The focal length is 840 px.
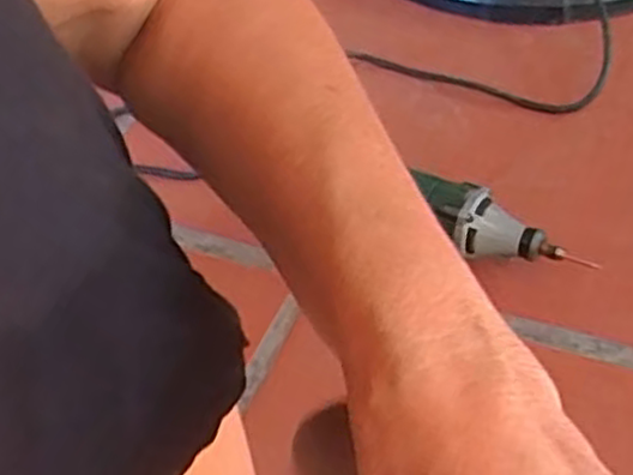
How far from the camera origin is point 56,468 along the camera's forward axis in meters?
0.201

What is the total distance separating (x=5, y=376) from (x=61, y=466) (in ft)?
0.118

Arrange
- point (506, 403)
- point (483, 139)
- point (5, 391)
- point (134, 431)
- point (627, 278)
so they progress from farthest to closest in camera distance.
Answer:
point (483, 139)
point (627, 278)
point (134, 431)
point (5, 391)
point (506, 403)

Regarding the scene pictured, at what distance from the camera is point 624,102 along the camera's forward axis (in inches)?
27.63

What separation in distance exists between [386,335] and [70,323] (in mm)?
68

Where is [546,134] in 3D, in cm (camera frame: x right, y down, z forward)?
(19.8, -8.8, 70.2)

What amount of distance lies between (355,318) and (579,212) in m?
0.509

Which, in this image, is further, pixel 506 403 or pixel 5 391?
pixel 5 391

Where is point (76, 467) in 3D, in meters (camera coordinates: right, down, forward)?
(-0.055, 0.053, 0.204)

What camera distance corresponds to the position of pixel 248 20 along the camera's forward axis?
0.822 feet

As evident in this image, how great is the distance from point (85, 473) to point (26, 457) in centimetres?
1.7

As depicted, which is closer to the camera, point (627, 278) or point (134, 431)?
point (134, 431)

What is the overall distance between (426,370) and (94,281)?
7.5 centimetres

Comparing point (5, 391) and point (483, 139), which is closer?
point (5, 391)

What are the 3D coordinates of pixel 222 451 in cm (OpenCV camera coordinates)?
(-3.0, 6.8, 27.9)

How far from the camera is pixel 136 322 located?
0.668 feet

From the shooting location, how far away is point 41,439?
193mm

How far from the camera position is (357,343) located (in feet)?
0.562

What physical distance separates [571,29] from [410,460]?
686 mm

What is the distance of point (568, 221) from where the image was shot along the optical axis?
638 mm

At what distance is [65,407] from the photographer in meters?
0.192

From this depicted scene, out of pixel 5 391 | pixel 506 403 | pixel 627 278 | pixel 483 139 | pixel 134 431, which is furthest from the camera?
pixel 483 139

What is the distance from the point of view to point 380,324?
0.554 ft
